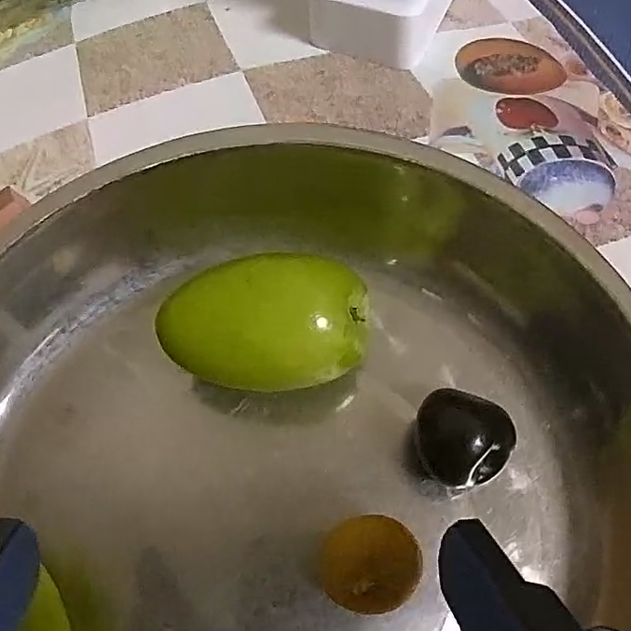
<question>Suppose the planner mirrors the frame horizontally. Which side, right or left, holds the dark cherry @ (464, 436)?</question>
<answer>Left.</answer>
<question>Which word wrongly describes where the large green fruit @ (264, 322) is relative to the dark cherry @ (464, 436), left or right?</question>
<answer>Right.</answer>
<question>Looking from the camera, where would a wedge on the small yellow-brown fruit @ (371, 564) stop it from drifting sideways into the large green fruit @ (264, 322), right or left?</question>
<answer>Left.</answer>
